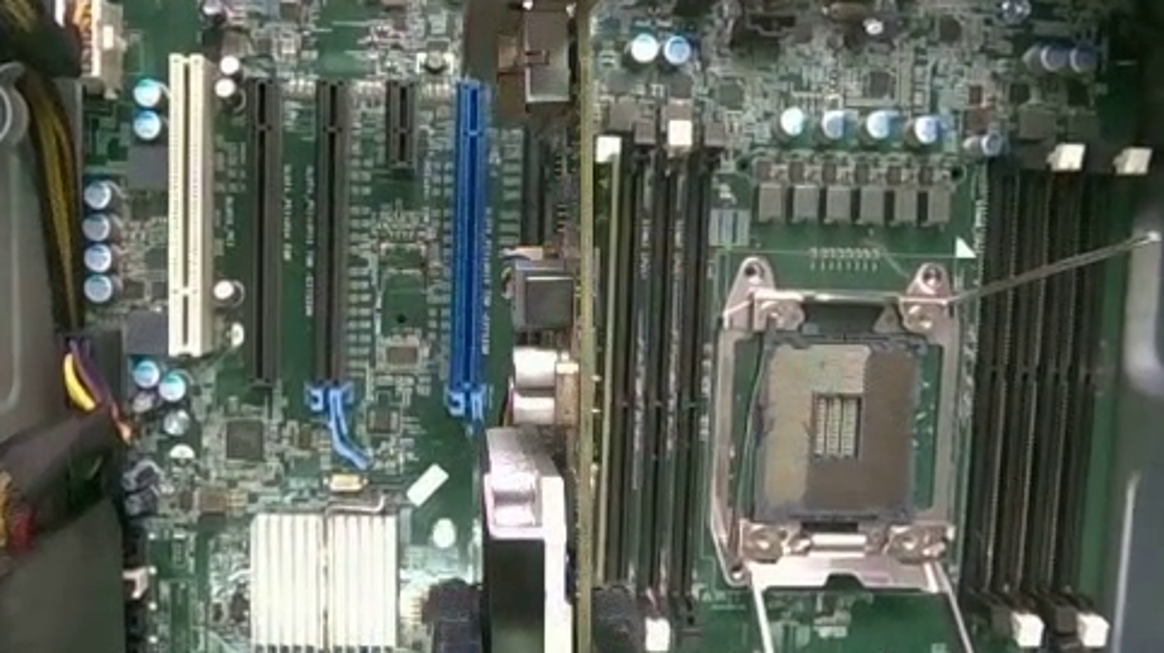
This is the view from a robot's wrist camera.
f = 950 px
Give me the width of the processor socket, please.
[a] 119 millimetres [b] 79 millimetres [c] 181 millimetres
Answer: b
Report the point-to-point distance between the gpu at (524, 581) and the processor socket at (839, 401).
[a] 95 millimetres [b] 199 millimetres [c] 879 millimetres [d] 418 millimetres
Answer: b
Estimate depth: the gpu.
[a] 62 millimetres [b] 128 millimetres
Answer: b
